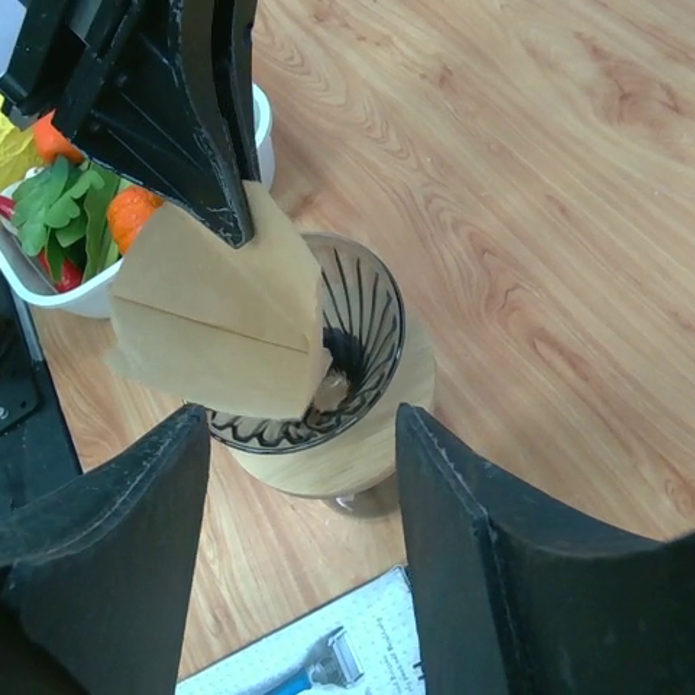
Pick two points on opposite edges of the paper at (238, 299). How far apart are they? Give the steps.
Actual size: about 8.4 cm
Endpoints: (112, 297), (320, 301)
Size in pixels = sqrt((320 - 112)^2 + (301 - 297)^2) = 208 px
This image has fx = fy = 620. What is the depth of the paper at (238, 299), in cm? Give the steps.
Depth = focal length * actual size / size in pixels = 620 * 8.4 / 208 = 25.0 cm
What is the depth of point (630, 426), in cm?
40.1
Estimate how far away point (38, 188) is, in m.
0.57
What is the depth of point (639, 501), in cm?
38.1
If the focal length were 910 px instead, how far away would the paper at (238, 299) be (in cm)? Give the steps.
Depth = focal length * actual size / size in pixels = 910 * 8.4 / 208 = 36.8 cm
